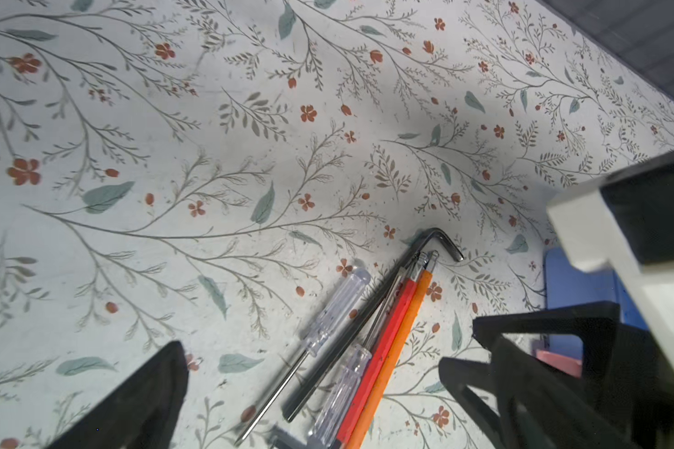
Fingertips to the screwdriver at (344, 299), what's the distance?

Looks like 173 mm.

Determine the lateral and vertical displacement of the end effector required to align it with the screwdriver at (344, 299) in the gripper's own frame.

Move the gripper 8 mm right and 112 mm down.

